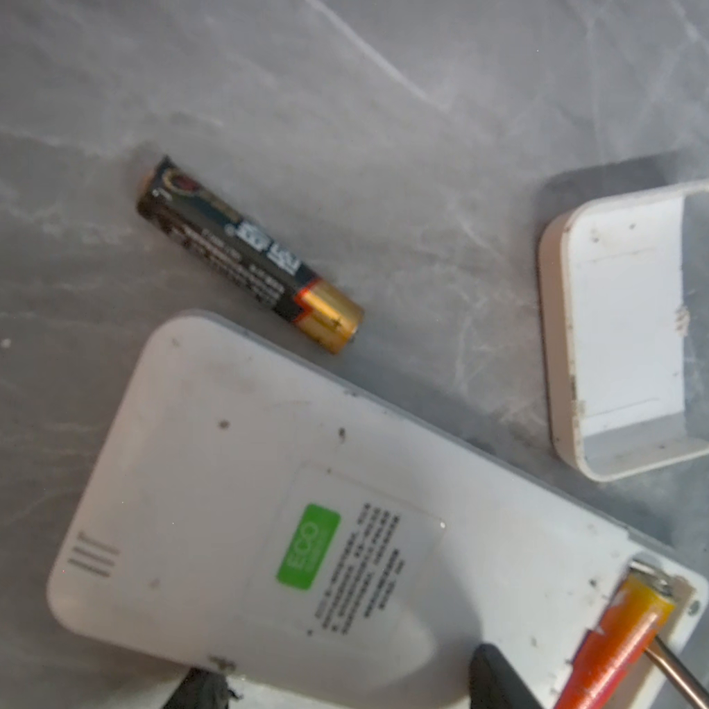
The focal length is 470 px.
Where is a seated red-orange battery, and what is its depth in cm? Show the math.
Location: (641, 608)
Endpoints: (585, 639), (629, 668)
Size in the image = √((629 - 585)² + (668 - 639)²) = 53 px
True size ≈ 1.1 cm
Distance = focal length · true size / size in the image = 470 · 1.1 / 53 = 9.8 cm
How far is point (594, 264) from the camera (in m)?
0.097
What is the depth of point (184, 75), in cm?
8.3
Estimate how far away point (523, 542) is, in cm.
9.2
